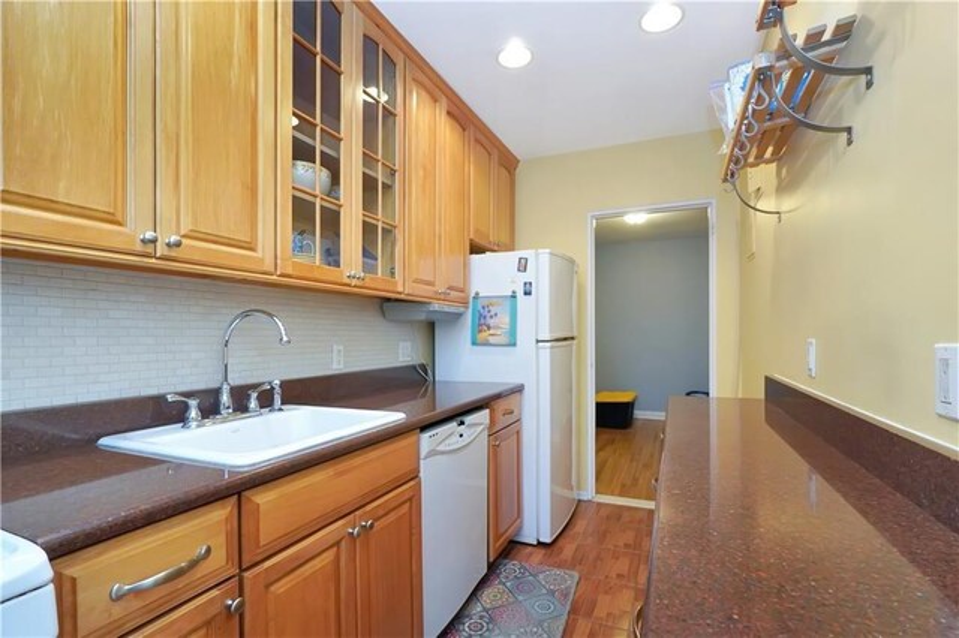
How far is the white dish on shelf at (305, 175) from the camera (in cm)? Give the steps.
Edge pixels: (304, 160), (304, 188)
Physical span ~ 9.3 cm
Span in the image = 188 - 160 = 28 px
Focal length ~ 440 px
Distance = focal length * physical span / span in the image = 440 * 9.3 / 28 = 146.1 cm
